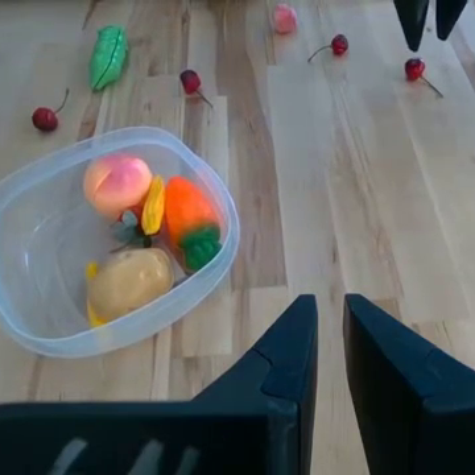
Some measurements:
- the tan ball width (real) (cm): 4.0
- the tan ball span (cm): 5.9
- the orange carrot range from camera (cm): 32.4
